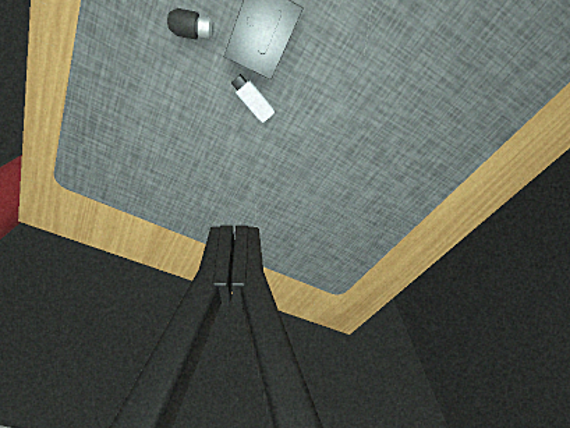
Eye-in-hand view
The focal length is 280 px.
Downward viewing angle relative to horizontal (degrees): 53°
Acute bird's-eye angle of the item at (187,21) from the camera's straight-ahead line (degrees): 75°
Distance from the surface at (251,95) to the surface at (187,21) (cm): 8.3 cm
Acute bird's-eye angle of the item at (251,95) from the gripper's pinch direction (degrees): 48°
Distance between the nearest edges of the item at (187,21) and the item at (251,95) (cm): 4.0 cm
